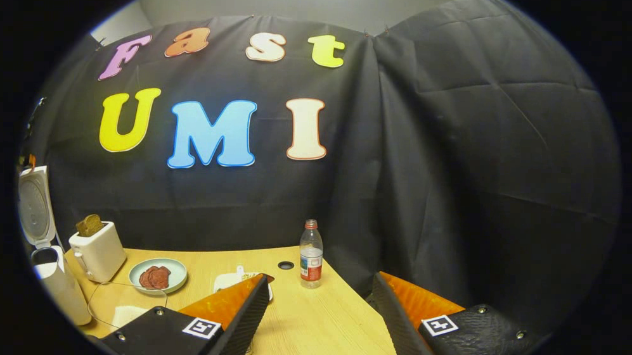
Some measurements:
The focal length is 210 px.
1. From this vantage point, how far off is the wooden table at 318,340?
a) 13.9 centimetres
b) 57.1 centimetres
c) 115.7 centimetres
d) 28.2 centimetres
d
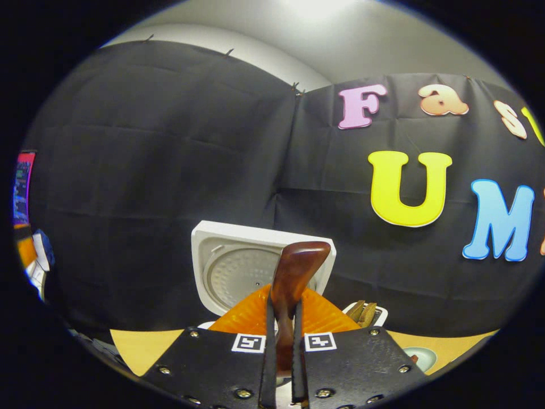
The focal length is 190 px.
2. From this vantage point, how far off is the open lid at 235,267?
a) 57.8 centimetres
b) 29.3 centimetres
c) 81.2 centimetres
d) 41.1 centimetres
b
